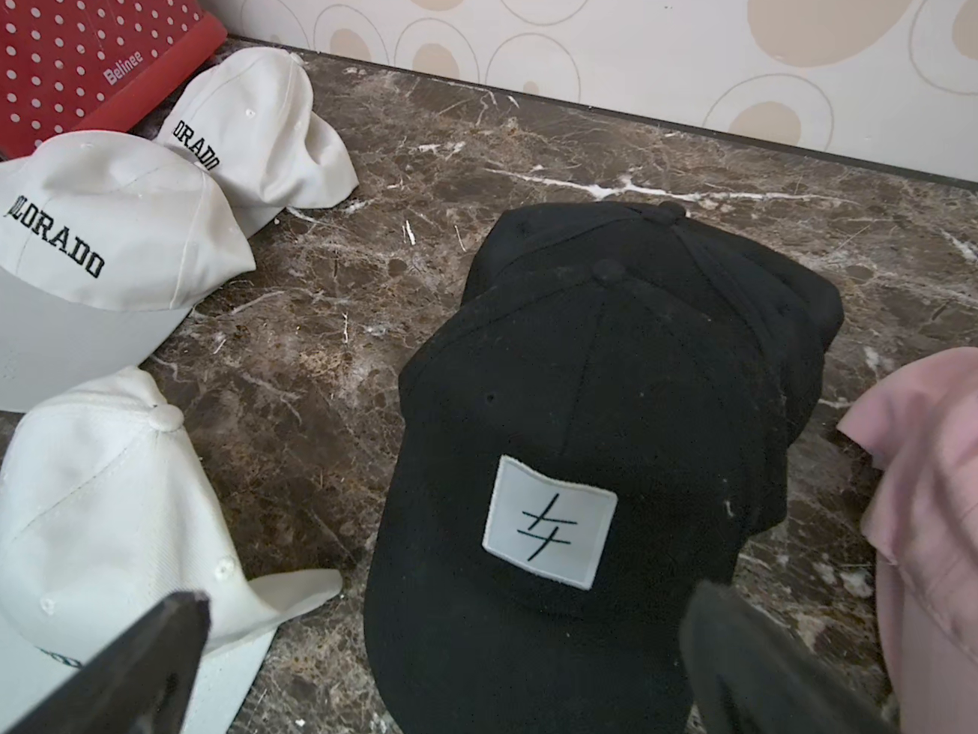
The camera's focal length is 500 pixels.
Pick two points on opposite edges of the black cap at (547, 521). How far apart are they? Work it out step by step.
Physical span ≈ 17.0 cm
Endpoints: (387, 496), (737, 552)
Span in pixels = √((737 − 387)² + (552 − 496)²) = 354 px
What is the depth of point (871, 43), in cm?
38.7
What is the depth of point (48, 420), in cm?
23.4
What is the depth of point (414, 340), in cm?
35.9
